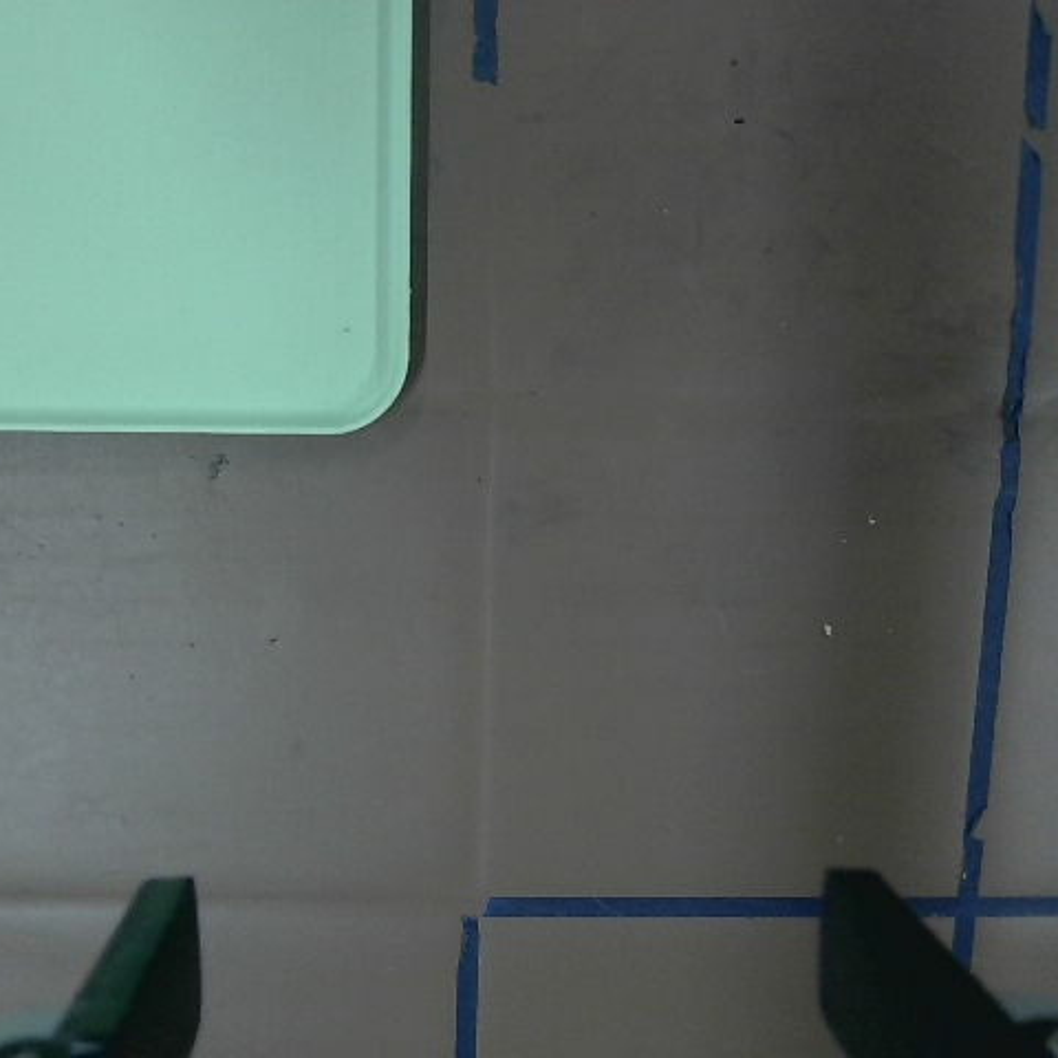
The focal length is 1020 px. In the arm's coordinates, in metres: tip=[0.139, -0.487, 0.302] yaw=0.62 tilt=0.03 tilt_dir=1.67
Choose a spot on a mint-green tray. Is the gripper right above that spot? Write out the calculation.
Mint-green tray: pixel (9, 214)
Spot straight below the gripper: (449, 611)
Gap right in the image: about -0.181 m
Gap up in the image: about 0.176 m
Image right, in the arm's axes = (cos(yaw), sin(yaw)) = (cos(0.62), sin(0.62)) = (0.814, 0.581)
Image up, in the arm's axes = (-sin(yaw), cos(yaw)) = (-0.581, 0.814)
Move = gap right * image right + gap up * image up = -0.181 * (0.814, 0.581) + 0.176 * (-0.581, 0.814) = (-0.250, 0.038) m
New position = tip + move = (0.139, -0.487) + (-0.250, 0.038) = (-0.111, -0.449) m
Length of the move = sqrt((-0.250)^2 + 0.038^2) = 0.253 m
Lined up (within 0.02 m)? 0.253 >= 0.02, so no
